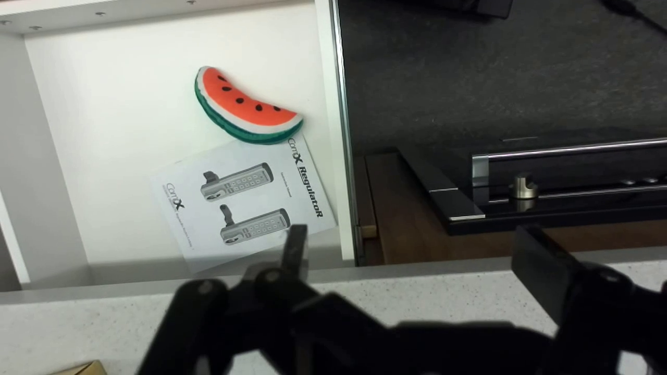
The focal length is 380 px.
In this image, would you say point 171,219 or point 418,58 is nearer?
point 171,219

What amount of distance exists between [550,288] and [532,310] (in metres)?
0.253

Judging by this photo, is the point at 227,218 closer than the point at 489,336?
No

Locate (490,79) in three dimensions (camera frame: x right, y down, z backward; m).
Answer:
(0.459, -0.321, -1.130)

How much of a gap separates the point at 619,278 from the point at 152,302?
1.223 ft

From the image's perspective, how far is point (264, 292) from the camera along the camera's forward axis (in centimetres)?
10.9

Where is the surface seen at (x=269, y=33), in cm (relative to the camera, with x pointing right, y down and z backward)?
(-7.7, -18.3, -45.0)

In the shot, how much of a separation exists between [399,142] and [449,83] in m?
0.226

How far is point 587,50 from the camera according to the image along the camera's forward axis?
1.091 metres

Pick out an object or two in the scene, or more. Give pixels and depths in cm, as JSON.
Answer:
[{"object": "printed sheet", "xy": [250, 203], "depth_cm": 50.4}, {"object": "whole toy", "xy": [247, 104], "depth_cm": 45.1}]

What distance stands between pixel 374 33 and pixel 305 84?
29.48 inches

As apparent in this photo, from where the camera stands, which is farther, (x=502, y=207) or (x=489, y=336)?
(x=502, y=207)

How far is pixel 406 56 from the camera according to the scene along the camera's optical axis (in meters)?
1.129

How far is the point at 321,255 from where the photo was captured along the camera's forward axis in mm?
507

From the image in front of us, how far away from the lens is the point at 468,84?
1138 millimetres

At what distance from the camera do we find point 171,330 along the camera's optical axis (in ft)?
0.301

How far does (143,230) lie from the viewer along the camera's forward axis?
1.703 ft

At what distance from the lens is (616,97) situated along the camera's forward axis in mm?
1117
